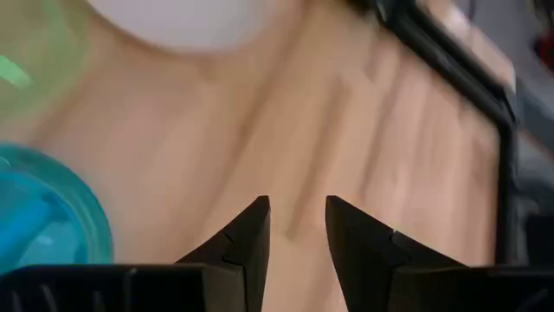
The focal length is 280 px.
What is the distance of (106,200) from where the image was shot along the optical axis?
0.204 m

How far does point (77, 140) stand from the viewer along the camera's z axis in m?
0.205

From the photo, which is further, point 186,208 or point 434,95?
point 434,95

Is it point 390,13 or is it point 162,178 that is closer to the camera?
point 162,178

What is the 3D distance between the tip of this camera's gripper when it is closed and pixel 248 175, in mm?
153

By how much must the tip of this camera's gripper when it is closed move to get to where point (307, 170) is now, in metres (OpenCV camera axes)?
(0.023, -0.005, 0.180)

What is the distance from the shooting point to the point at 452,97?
44.4 cm

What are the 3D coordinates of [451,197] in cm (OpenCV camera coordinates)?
(24.3, 5.4, 38.2)

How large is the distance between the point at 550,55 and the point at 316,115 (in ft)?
11.928

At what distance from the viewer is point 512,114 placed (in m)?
0.473

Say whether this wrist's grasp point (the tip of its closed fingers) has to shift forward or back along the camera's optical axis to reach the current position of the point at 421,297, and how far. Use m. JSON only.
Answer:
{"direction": "back", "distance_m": 0.058}

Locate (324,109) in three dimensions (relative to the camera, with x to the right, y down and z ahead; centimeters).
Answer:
(5.6, -5.4, 31.8)

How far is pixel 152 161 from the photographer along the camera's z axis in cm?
22.5

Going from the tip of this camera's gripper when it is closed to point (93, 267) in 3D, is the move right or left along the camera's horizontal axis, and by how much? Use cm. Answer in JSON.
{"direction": "left", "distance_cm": 3.3}

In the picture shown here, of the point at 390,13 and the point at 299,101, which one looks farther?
the point at 390,13

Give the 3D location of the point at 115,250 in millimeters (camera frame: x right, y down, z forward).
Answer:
(-114, 67, 199)

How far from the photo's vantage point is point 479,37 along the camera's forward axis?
0.536 metres

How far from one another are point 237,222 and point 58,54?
8.94 inches

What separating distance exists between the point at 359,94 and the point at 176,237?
0.876 feet

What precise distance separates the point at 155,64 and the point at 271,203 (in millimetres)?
161

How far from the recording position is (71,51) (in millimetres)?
218

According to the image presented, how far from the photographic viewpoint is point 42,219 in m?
0.183

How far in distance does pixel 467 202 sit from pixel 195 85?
397 mm

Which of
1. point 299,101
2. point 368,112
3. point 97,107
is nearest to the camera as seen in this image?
point 97,107

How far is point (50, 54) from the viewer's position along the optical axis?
211 mm

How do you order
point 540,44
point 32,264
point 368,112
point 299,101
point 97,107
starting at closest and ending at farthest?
point 32,264
point 97,107
point 299,101
point 368,112
point 540,44

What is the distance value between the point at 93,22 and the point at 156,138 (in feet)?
0.362
